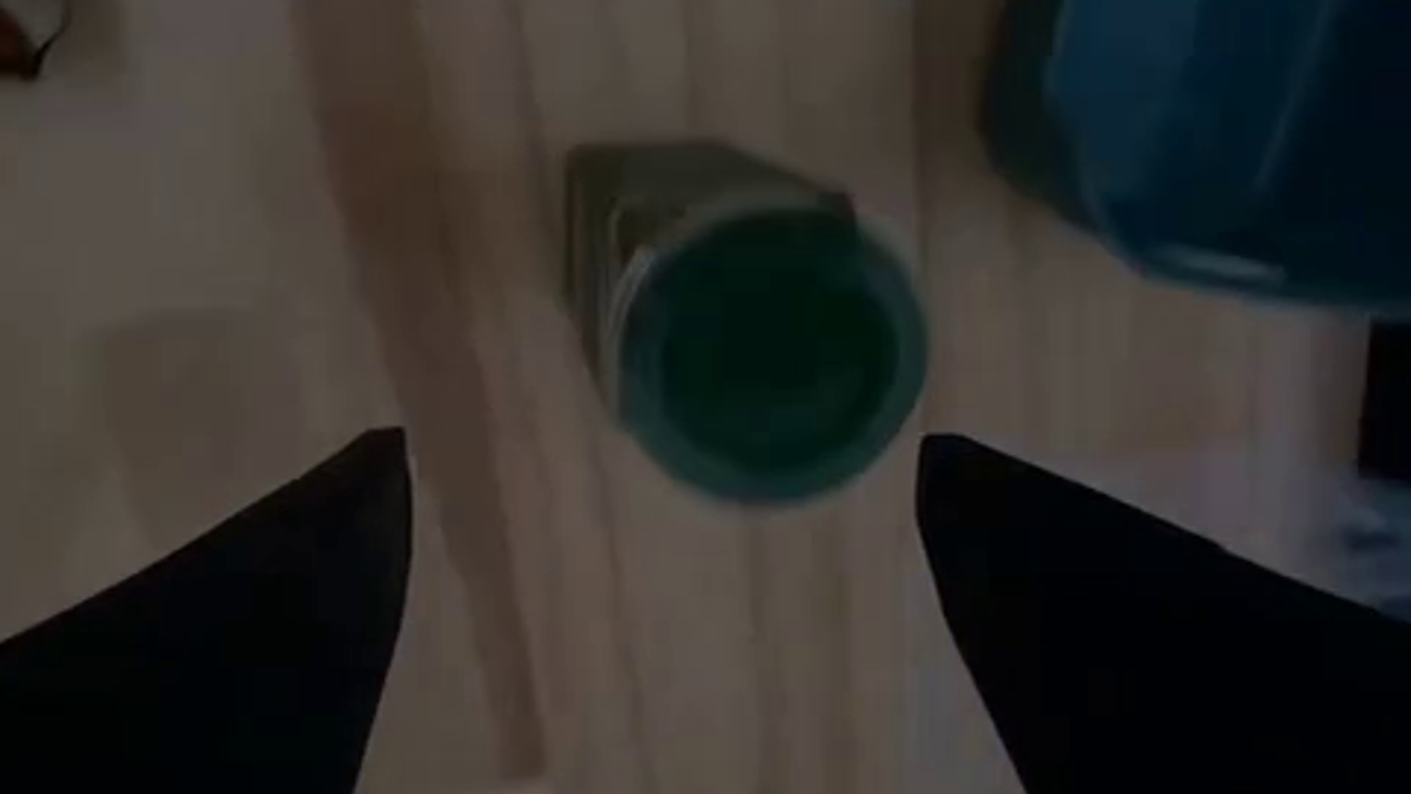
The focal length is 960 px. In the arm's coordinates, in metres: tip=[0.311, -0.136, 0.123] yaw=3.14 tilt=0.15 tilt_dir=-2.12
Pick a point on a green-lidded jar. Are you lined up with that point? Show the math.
Green-lidded jar: pixel (742, 301)
Going straight down, the gripper lands at: (655, 407)
Gap right in the image ≈ 0.011 m
Gap up in the image ≈ 0.015 m
Image right, in the arm's axes = (cos(yaw), sin(yaw)) = (cos(3.14), sin(3.14)) = (-1.000, 0.002)
Image up, in the arm's axes = (-sin(yaw), cos(yaw)) = (-0.002, -1.000)
Move = gap right · image right + gap up · image up = 0.011 · (-1.000, 0.002) + 0.015 · (-0.002, -1.000) = (-0.011, -0.015) m
Target = tip + move = (0.311, -0.136) + (-0.011, -0.015) = (0.300, -0.151) m
Distance to move = √((-0.011)² + (-0.015)²) = 0.019 m
Lined up (within 0.02 m)? 0.019 < 0.02, so yes
